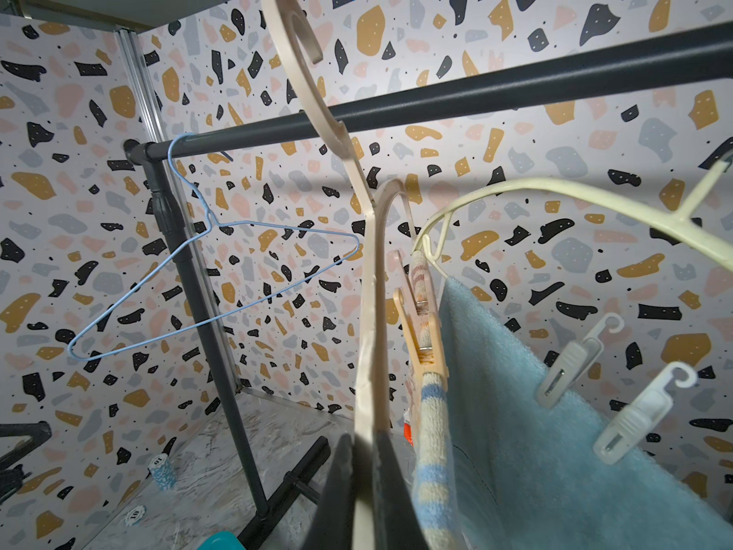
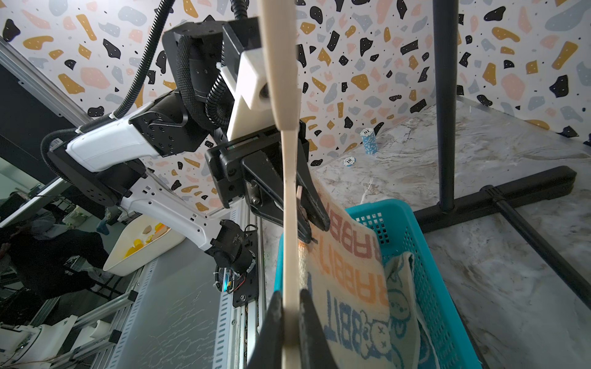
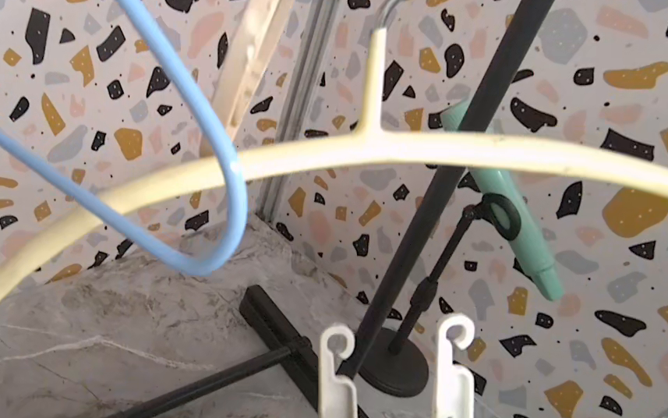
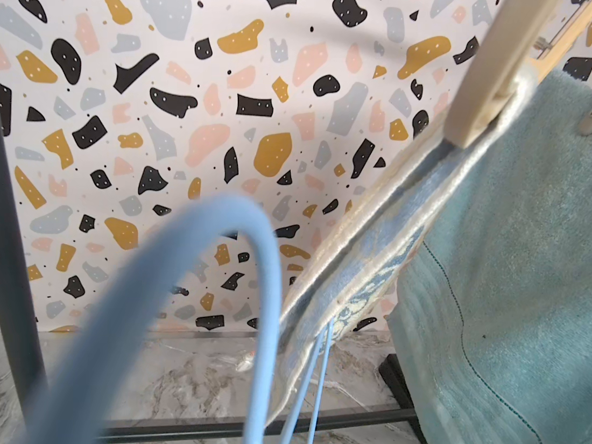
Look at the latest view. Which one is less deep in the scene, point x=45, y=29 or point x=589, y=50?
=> Point x=45, y=29.
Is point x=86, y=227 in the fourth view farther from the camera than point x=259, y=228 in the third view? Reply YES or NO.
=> NO.
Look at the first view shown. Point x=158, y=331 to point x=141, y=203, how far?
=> 12.4 inches.
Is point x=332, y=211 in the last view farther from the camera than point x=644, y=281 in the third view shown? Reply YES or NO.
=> NO.
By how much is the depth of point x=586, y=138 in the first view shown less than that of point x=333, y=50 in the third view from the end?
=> 6.1 inches.
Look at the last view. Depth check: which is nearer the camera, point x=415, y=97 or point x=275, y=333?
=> Point x=275, y=333.
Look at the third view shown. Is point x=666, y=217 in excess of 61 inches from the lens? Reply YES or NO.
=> NO.
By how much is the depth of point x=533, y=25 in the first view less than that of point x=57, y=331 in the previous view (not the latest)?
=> 7.3 inches.
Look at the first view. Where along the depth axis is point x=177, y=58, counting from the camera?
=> 27.0 inches.
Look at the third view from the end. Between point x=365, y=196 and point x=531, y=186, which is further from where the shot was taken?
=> Point x=365, y=196.
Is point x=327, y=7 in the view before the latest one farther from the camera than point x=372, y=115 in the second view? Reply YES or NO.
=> YES.
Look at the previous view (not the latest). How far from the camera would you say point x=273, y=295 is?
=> 33.1 inches.
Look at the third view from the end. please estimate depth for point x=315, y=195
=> 6.8 inches.
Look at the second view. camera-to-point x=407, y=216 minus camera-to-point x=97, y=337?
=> -12.3 inches.
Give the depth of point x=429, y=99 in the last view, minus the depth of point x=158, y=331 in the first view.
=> -9.1 inches.
